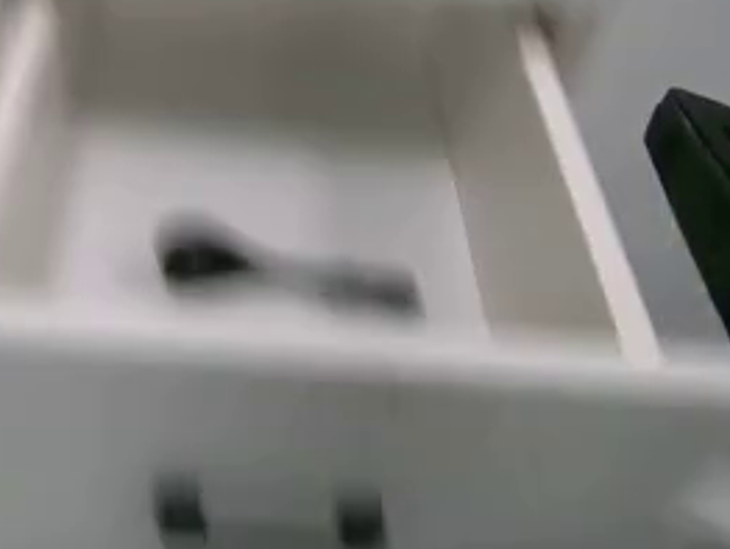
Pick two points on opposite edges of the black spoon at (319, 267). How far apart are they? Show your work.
Actual size ≈ 16.9 cm
Edges: (158, 250), (413, 278)
Apparent size = √((413 - 158)² + (278 - 250)²) = 257 px
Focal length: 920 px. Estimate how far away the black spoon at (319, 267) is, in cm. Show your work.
Depth = focal length · actual size / apparent size = 920 · 16.9 / 257 = 60.5 cm
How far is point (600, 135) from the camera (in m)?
0.61
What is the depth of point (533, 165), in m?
0.54
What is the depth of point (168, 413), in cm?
34.6
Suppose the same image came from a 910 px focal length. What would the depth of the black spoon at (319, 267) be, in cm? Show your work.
Depth = focal length · actual size / apparent size = 910 · 16.9 / 257 = 59.8 cm
